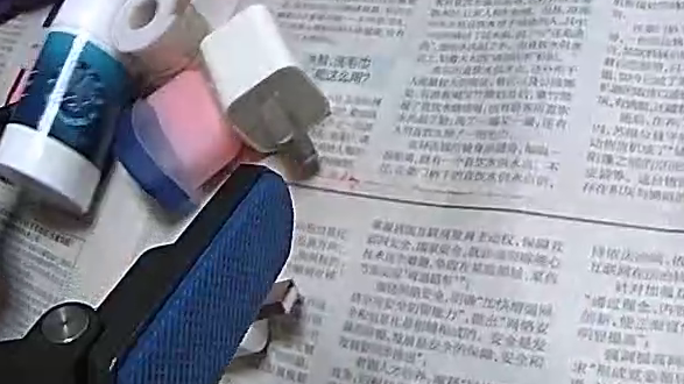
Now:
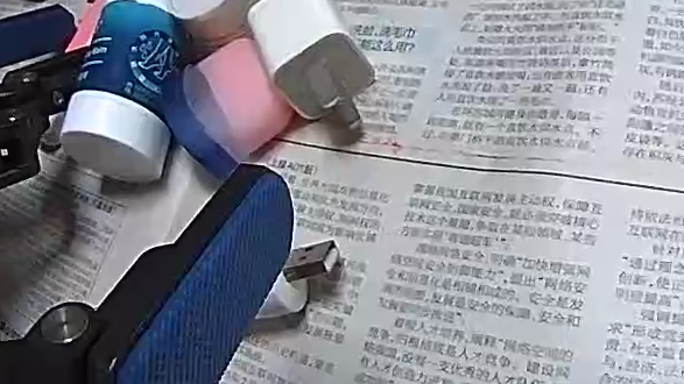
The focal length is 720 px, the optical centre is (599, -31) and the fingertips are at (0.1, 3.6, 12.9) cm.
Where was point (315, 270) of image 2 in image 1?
[275, 311]
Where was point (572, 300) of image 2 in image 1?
[535, 340]
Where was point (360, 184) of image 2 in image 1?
[318, 220]
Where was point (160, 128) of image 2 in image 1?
[87, 169]
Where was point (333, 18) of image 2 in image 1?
[285, 48]
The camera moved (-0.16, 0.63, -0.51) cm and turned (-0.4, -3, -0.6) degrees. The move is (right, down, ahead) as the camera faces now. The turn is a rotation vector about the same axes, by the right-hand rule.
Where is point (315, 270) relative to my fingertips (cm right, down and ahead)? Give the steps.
In image 1: (275, 311)
Lens distortion: too large to triangulate
Estimated depth ~ 15.5 cm
Right of the camera ~ -6.9 cm
Down from the camera ~ 7.4 cm
Offset = (right, down, depth) - fingertips = (-6.9, 7.4, 15.5) - (0.1, 3.6, 12.9) = (-7.0, 3.8, 2.6) cm
Would closing now pinch that exact spot? no
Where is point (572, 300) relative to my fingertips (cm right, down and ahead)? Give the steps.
In image 1: (535, 340)
Lens distortion: too large to triangulate
Estimated depth ~ 14.9 cm
Right of the camera ~ -0.6 cm
Down from the camera ~ 7.4 cm
Offset = (right, down, depth) - fingertips = (-0.6, 7.4, 14.9) - (0.1, 3.6, 12.9) = (-0.7, 3.8, 2.0) cm
Would closing now pinch that exact spot? no
